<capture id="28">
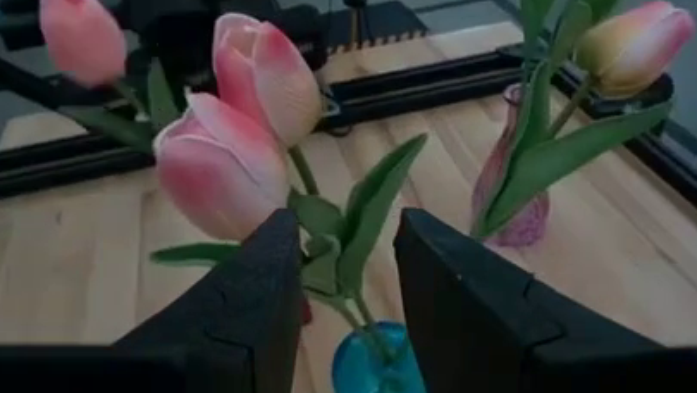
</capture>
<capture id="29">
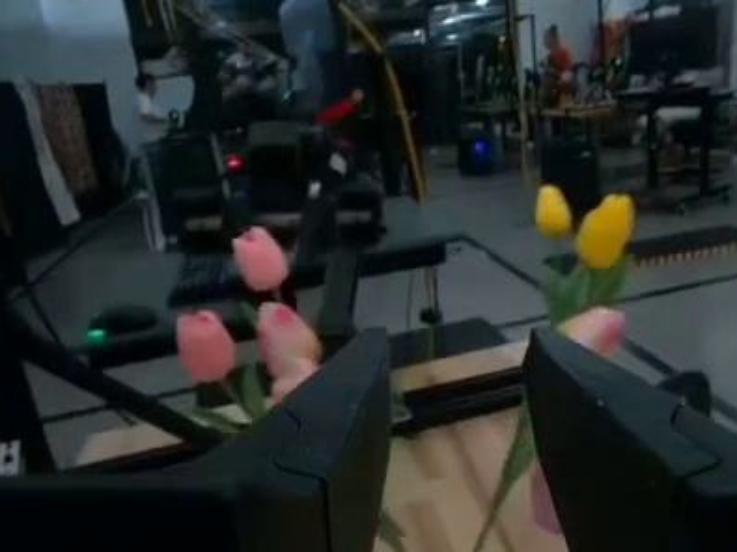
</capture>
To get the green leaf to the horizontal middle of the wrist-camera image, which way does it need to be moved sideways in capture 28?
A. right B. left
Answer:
A
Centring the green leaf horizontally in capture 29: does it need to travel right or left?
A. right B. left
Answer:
B
